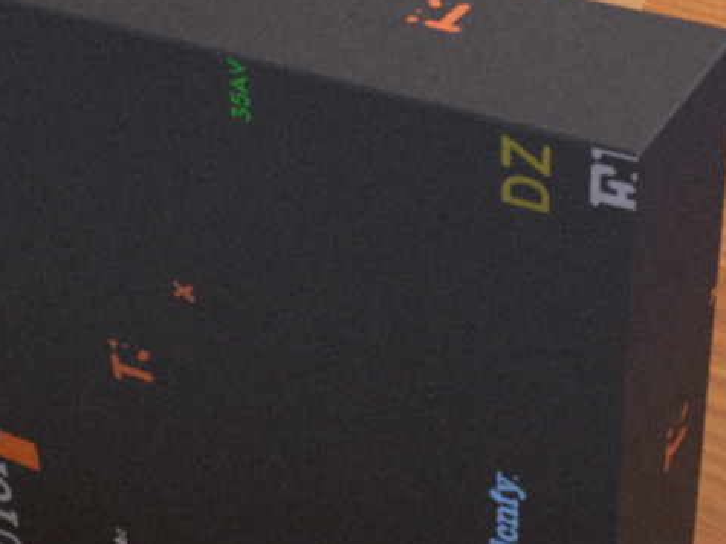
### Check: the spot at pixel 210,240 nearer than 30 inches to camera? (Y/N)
Y

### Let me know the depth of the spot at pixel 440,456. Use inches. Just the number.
14.1

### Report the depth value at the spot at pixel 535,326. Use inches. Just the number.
12.8

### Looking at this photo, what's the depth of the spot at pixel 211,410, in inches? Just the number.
15.4

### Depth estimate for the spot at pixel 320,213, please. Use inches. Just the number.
13.4

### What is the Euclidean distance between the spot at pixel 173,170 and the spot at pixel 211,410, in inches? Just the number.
2.5

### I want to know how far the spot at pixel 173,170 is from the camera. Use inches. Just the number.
14.0

